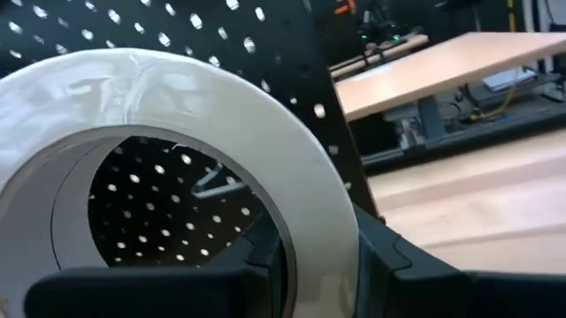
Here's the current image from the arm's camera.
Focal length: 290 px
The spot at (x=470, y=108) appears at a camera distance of 172 cm.
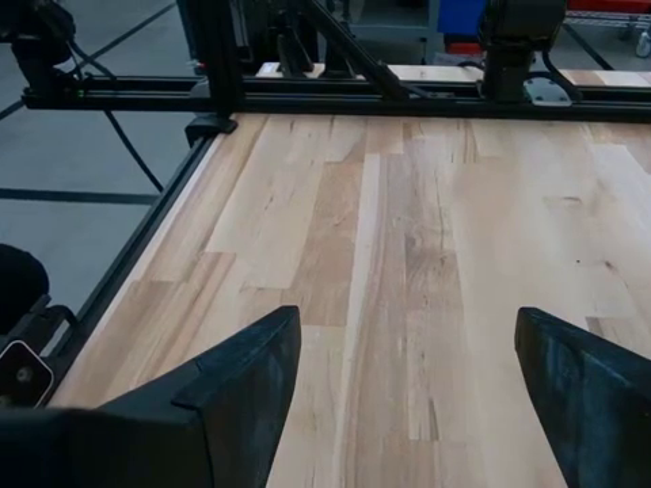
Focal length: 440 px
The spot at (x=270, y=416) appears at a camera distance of 8 cm.
